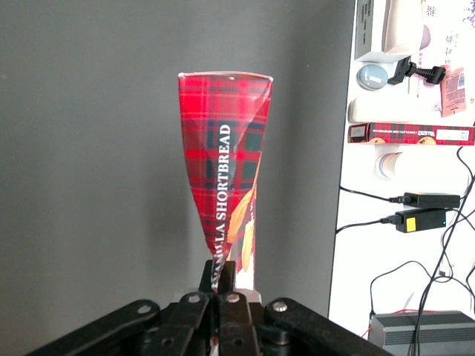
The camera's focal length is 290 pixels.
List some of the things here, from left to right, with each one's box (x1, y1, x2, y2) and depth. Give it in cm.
1. black cable: [340, 186, 411, 203]; 66.5 cm
2. white cardboard box: [355, 0, 413, 63]; 57.4 cm
3. gray metal electronic box: [368, 311, 475, 356]; 67.2 cm
4. black power adapter: [391, 208, 449, 233]; 65.3 cm
5. black power adapter: [404, 192, 460, 208]; 65.1 cm

